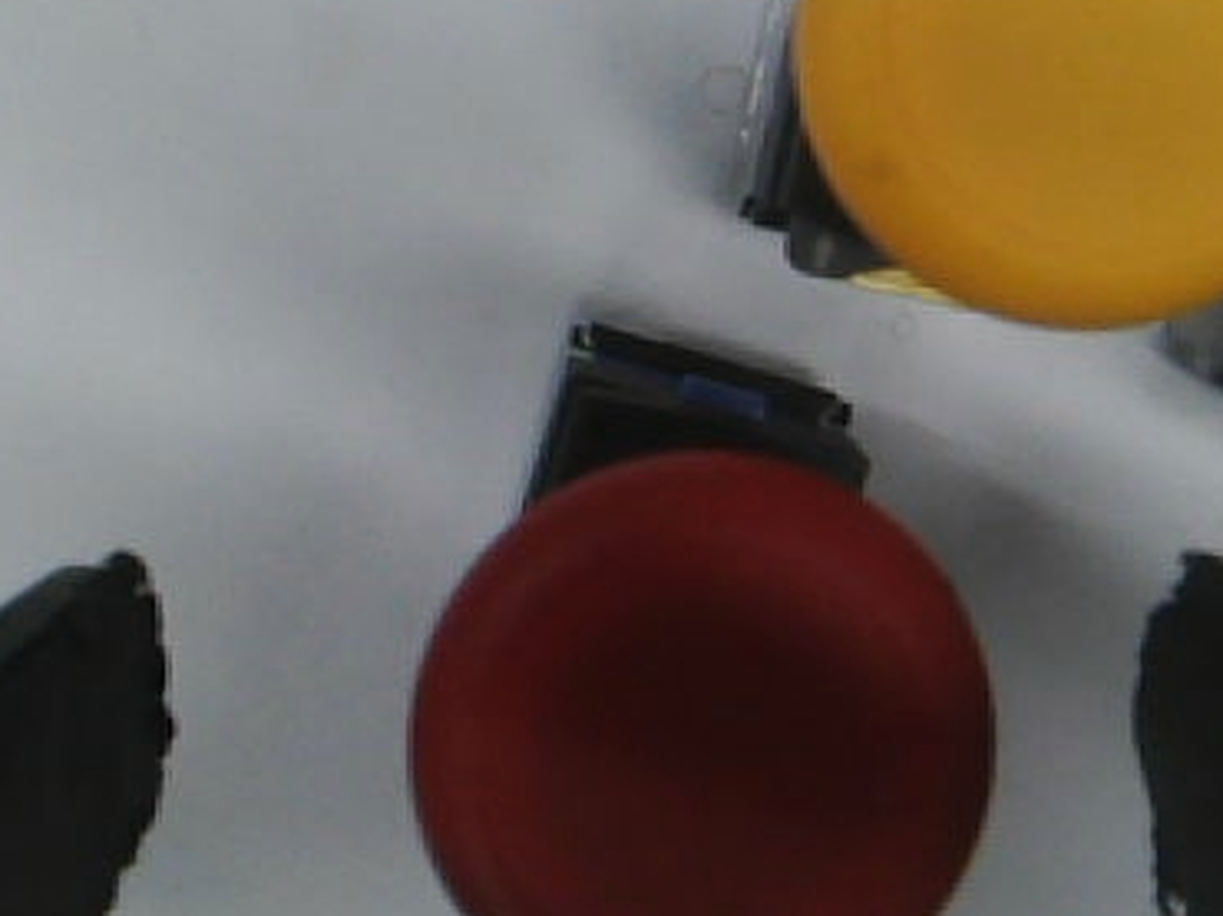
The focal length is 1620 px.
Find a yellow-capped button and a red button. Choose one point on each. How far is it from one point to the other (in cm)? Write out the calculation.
Yellow-capped button: at (1095, 8), depth ≈ 10.2 cm
Red button: at (705, 722), depth ≈ 10.5 cm
Offset in the image plane ≈ 5.2 cm
Depth offset = 10.5 - 10.2 = 0.3 cm
Total distance = √(offset in the image plane² + depth offset²) = √(5.2² + 0.3²) = 5.2 cm
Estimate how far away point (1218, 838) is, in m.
0.107
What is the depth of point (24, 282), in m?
0.174
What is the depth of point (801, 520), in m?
0.105
